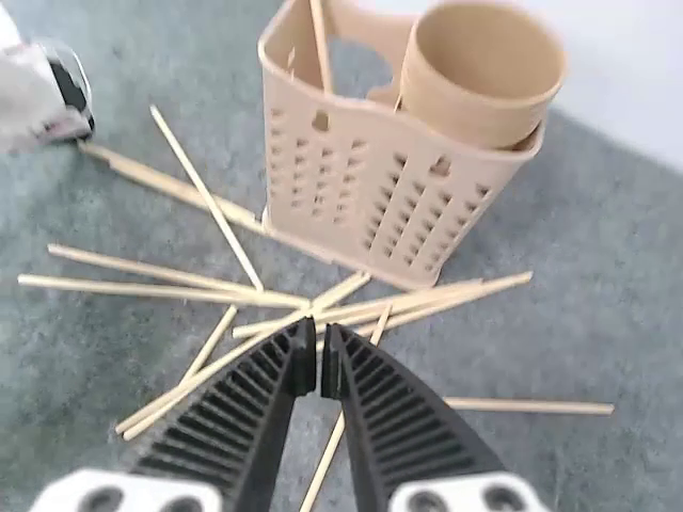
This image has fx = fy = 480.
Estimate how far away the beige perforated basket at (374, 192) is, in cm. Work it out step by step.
Physical span: about 14.5 cm
Edge pixels: (261, 63), (470, 227)
Apparent span = sqrt((470 - 261)^2 + (227 - 63)^2) = 266 px
Distance = focal length * physical span / apparent span = 480 * 14.5 / 266 = 26.2 cm
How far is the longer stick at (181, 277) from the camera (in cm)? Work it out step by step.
Physical span: about 19.3 cm
Edge pixels: (48, 249), (308, 304)
Apparent span = sqrt((308 - 48)^2 + (304 - 249)^2) = 266 px
Distance = focal length * physical span / apparent span = 480 * 19.3 / 266 = 34.8 cm
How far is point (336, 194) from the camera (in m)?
0.304
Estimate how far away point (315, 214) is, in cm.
33.8
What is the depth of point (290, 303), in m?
0.355
